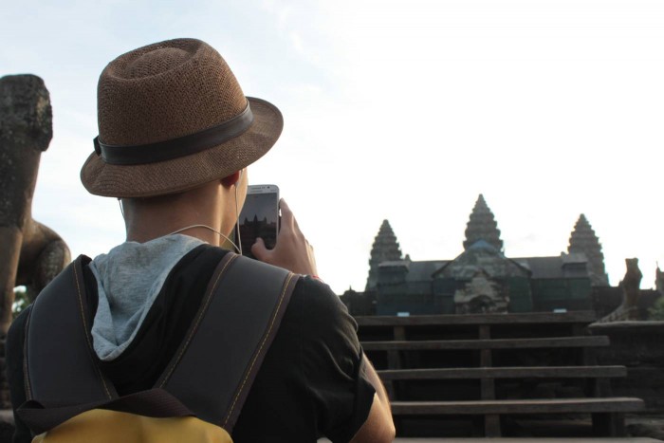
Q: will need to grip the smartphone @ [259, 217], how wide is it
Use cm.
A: roughly 6.2 centimeters
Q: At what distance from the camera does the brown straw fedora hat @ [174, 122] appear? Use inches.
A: roughly 73.2 inches
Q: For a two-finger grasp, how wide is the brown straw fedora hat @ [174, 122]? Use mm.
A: roughly 225 millimeters
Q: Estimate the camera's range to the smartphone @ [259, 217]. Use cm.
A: roughly 194.6 centimeters
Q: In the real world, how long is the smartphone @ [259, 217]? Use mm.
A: roughly 118 millimeters
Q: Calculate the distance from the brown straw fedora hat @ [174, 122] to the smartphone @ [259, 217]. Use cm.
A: roughly 21.0 centimeters
